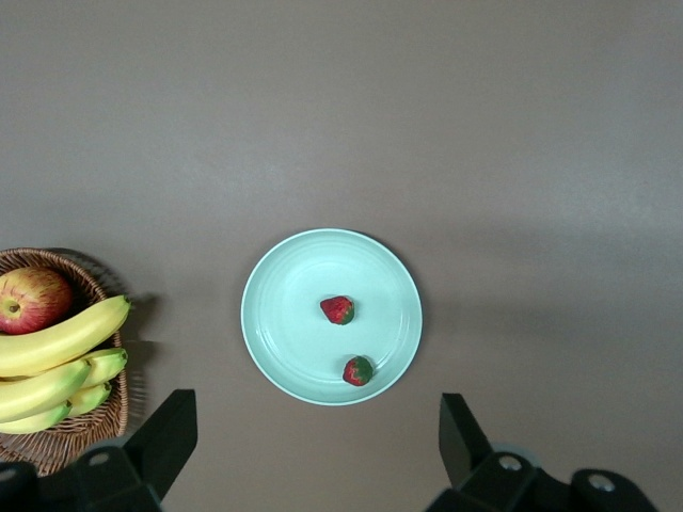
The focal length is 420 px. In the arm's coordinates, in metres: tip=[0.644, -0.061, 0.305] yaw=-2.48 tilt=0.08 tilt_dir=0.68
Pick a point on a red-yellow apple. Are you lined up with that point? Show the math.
Red-yellow apple: pixel (36, 296)
Where the gripper would land: (357, 291)
Error right in the image ≈ -0.335 m
Error up in the image ≈ 0.009 m
Image right, in the arm's axes = (cos(yaw), sin(yaw)) = (cos(-2.48), sin(-2.48)) = (-0.789, -0.614)
Image up, in the arm's axes = (-sin(yaw), cos(yaw)) = (0.614, -0.789)
Move = error right × image right + error up × image up = -0.335 × (-0.789, -0.614) + 0.009 × (0.614, -0.789) = (0.270, 0.199) m
New position = tip + move = (0.644, -0.061) + (0.270, 0.199) = (0.914, 0.138) m
Distance to move = √(0.270² + 0.199²) = 0.335 m
Lined up (within 0.02 m)? 0.335 ≥ 0.02, so no
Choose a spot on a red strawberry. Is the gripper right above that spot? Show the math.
Red strawberry: pixel (337, 308)
Where the gripper would land: (357, 291)
Error right in the image ≈ -0.020 m
Error up in the image ≈ -0.014 m
Image right, in the arm's axes = (cos(yaw), sin(yaw)) = (cos(-2.48), sin(-2.48)) = (-0.789, -0.614)
Image up, in the arm's axes = (-sin(yaw), cos(yaw)) = (0.614, -0.789)
Move = error right × image right + error up × image up = -0.020 × (-0.789, -0.614) + (-0.014) × (0.614, -0.789) = (0.007, 0.023) m
New position = tip + move = (0.644, -0.061) + (0.007, 0.023) = (0.651, -0.038) m
Distance to move = √(0.007² + 0.023²) = 0.024 m
Lined up (within 0.02 m)? 0.024 ≥ 0.02, so no
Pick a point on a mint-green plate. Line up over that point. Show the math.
Mint-green plate: pixel (300, 351)
Where the gripper would land: (357, 291)
Error right in the image ≈ -0.067 m
Error up in the image ≈ -0.070 m
Image right, in the arm's axes = (cos(yaw), sin(yaw)) = (cos(-2.48), sin(-2.48)) = (-0.789, -0.614)
Image up, in the arm's axes = (-sin(yaw), cos(yaw)) = (0.614, -0.789)
Move = error right × image right + error up × image up = -0.067 × (-0.789, -0.614) + (-0.070) × (0.614, -0.789) = (0.010, 0.096) m
New position = tip + move = (0.644, -0.061) + (0.010, 0.096) = (0.654, 0.035) m
Distance to move = √(0.010² + 0.096²) = 0.097 m
Lined up already (within 0.02 m)? 0.097 ≥ 0.02, so no
